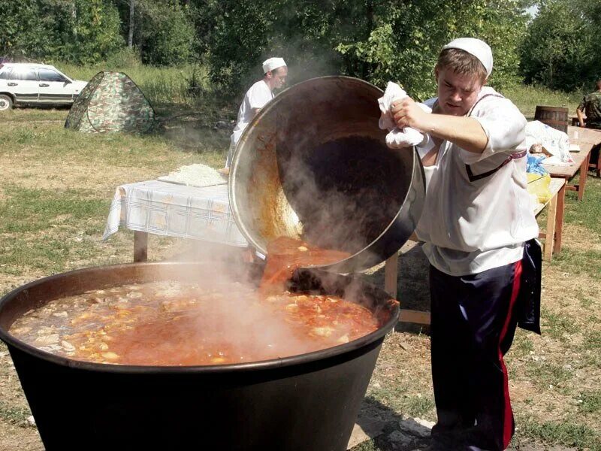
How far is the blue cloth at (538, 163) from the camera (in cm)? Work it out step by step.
Edges: (526, 171), (547, 172)
True span ≈ 22.9 cm
Span in the image = √((547 - 526)² + (172 - 171)²) = 21 px
Focal length ≈ 670 px
Distance = focal length × true span / span in the image = 670 × 22.9 / 21 = 730.6 cm
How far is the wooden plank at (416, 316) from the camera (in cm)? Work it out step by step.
Edges: (399, 315), (430, 318)
True span ≈ 24.5 cm
Span in the image = √((430 - 399)² + (318 - 315)²) = 31 px
Distance = focal length × true span / span in the image = 670 × 24.5 / 31 = 529.5 cm
